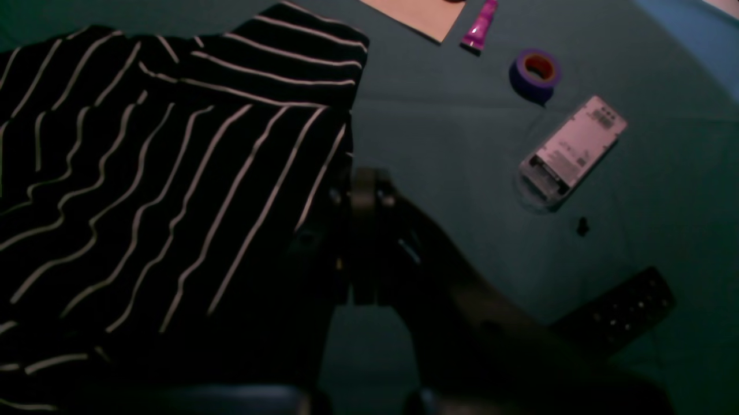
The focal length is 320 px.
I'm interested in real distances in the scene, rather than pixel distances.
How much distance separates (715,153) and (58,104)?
64.7 centimetres

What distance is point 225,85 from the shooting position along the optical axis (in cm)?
26.5

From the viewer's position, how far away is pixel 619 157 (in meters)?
0.332

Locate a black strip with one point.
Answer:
[618,312]

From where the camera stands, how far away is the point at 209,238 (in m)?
0.223

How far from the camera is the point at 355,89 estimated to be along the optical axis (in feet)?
0.978

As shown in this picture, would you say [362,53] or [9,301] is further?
[362,53]

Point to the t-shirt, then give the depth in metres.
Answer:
[145, 173], 0.231 metres

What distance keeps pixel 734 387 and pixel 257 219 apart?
434 mm

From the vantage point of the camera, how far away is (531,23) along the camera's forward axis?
37.9cm

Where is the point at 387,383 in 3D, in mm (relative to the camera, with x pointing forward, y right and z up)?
(224, 12, -124)

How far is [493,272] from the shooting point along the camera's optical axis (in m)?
0.266

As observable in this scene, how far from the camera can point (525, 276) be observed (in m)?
0.271

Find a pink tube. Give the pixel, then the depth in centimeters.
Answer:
(479, 26), 35.4 centimeters

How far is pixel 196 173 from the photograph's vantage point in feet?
0.773

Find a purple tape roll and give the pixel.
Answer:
(536,71)

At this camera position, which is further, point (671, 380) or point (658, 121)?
point (658, 121)

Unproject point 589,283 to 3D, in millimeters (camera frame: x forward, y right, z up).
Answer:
(279, 194, -67)

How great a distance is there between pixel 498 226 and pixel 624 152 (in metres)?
0.185

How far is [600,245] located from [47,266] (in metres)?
0.432
